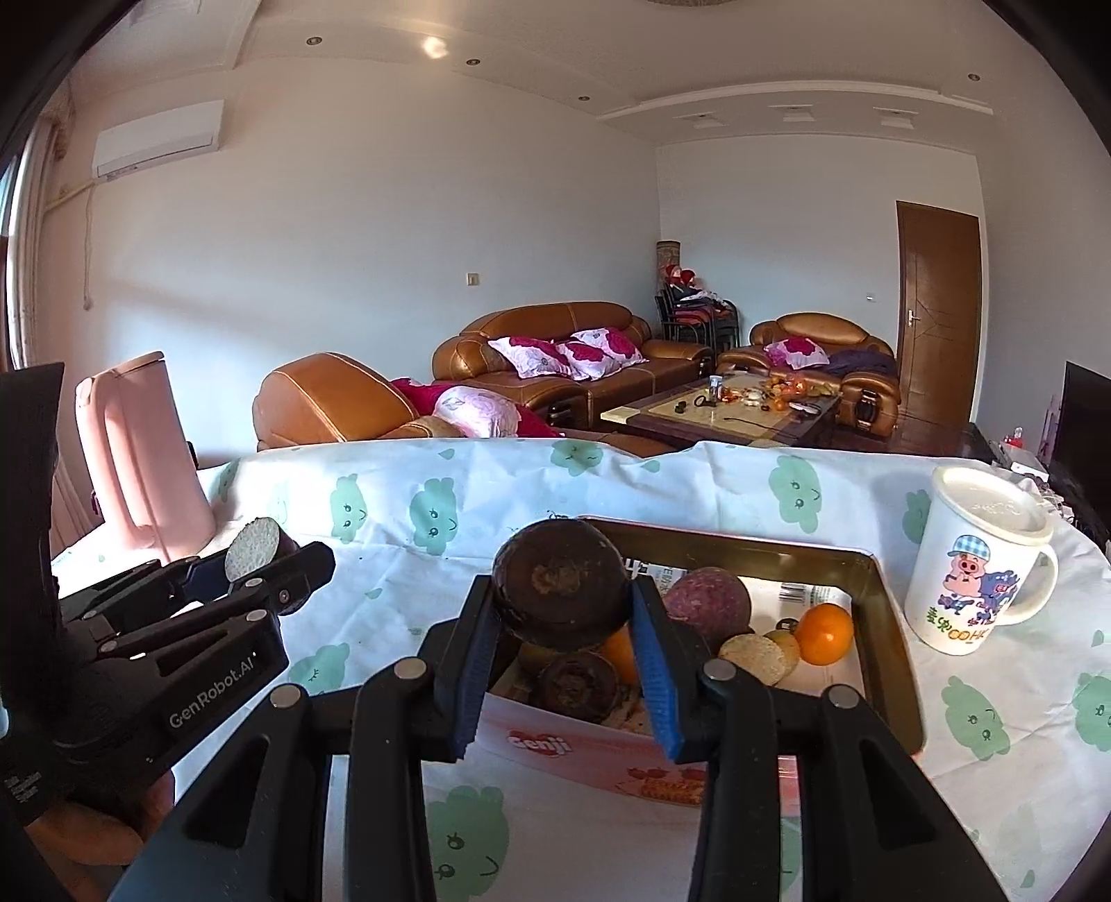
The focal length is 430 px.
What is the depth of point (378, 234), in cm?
213.4
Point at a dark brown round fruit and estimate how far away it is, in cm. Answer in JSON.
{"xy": [563, 590], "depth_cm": 11.0}
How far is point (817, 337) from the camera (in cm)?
312.1
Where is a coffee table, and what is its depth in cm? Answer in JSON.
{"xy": [737, 410], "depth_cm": 173.1}
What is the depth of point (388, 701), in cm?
6.3
